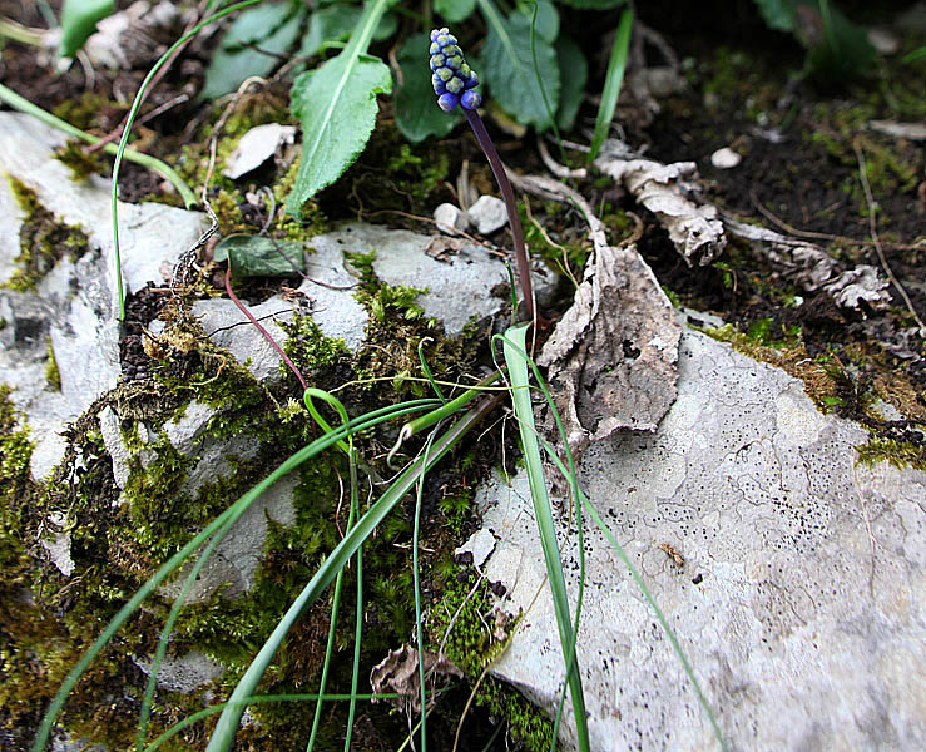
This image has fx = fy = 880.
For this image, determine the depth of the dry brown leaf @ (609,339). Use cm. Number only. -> 25.4
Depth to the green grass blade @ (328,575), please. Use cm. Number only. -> 20.6
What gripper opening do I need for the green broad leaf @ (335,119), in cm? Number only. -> 2.5
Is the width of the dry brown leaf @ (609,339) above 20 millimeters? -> Yes
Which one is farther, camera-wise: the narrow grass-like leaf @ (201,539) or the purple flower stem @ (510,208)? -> purple flower stem
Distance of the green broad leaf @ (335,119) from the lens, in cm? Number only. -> 26.5
